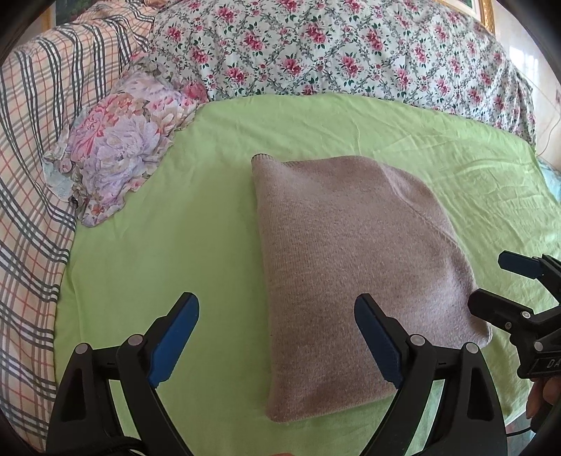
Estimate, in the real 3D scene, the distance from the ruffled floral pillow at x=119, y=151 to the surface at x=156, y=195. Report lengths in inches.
5.9
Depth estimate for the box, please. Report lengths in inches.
No box in view.
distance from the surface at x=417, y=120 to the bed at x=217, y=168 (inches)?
19.7
